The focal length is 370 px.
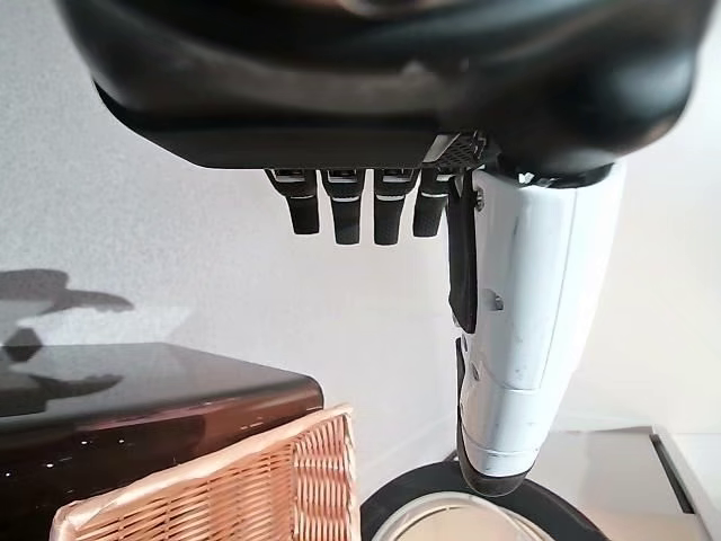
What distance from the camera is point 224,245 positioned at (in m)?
0.471

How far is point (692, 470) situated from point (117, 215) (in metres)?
1.140

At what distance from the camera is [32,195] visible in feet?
1.057

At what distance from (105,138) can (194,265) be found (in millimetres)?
158

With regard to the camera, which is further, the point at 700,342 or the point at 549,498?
the point at 700,342

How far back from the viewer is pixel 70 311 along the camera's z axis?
0.329 metres

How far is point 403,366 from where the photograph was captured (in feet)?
2.466

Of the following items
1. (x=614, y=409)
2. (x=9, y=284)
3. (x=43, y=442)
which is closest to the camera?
(x=43, y=442)

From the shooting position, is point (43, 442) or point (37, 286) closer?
point (43, 442)

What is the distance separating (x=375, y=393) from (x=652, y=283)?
821 millimetres

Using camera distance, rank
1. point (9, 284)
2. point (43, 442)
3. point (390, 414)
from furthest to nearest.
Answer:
point (390, 414) > point (9, 284) > point (43, 442)

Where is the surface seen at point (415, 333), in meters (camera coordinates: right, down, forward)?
(0.099, 0.151, 0.809)

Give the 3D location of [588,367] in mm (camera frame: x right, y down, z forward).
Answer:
(613, 290, 1025)

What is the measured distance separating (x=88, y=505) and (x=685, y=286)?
1.209m

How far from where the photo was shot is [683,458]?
827mm

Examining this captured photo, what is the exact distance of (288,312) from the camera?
1.757ft

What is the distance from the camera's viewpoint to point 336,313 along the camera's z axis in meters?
0.618

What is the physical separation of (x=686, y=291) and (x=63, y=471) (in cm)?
121.8

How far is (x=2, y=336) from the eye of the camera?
290 millimetres

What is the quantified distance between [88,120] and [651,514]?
1029 millimetres

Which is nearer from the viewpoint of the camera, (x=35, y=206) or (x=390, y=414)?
(x=35, y=206)

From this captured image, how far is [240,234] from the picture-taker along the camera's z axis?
0.494 m

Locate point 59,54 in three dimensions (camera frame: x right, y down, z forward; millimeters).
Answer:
(-308, -208, 358)
